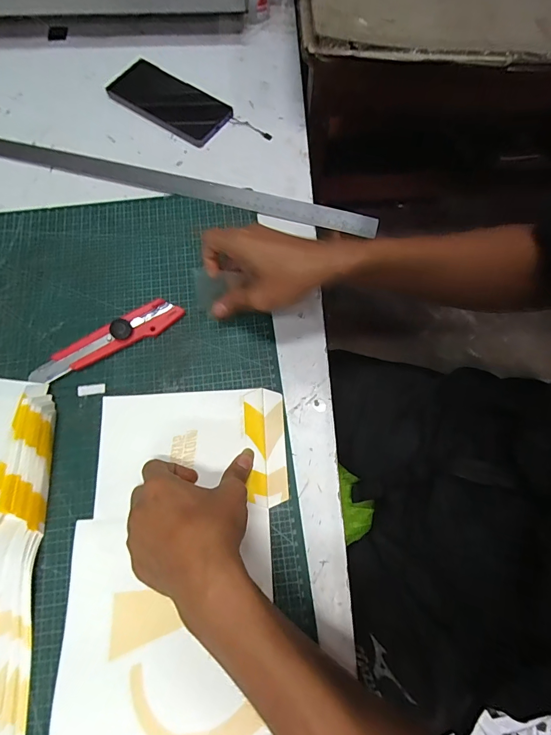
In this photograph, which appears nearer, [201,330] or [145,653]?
[145,653]

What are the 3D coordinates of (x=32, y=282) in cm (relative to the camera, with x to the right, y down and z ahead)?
(-27.6, -9.6, 43.0)

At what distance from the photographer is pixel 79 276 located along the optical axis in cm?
43.3

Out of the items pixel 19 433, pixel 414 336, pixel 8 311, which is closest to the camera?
pixel 19 433

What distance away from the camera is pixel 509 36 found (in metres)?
0.433

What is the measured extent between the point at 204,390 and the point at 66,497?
0.521 ft

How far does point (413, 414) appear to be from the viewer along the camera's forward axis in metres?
0.467

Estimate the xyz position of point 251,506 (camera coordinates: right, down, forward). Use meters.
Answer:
(-0.022, 0.127, 0.346)

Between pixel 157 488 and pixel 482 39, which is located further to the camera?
pixel 482 39

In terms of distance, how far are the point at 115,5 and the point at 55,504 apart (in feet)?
2.272

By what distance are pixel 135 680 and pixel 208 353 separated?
28.3 centimetres

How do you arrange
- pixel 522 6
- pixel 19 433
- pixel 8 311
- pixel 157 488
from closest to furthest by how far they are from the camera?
pixel 157 488
pixel 19 433
pixel 8 311
pixel 522 6

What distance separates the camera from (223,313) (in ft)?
1.263

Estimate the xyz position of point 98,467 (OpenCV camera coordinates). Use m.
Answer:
(-0.168, 0.095, 0.358)

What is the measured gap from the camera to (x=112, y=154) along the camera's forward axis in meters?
0.504

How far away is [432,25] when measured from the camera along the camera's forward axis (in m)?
0.433

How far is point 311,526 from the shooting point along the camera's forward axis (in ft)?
1.133

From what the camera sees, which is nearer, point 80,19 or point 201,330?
point 201,330

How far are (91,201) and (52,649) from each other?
0.473 m

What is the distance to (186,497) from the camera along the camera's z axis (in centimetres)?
27.8

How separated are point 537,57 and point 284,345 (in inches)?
17.64

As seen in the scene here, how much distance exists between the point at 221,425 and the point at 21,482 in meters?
0.181

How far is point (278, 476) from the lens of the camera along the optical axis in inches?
14.00
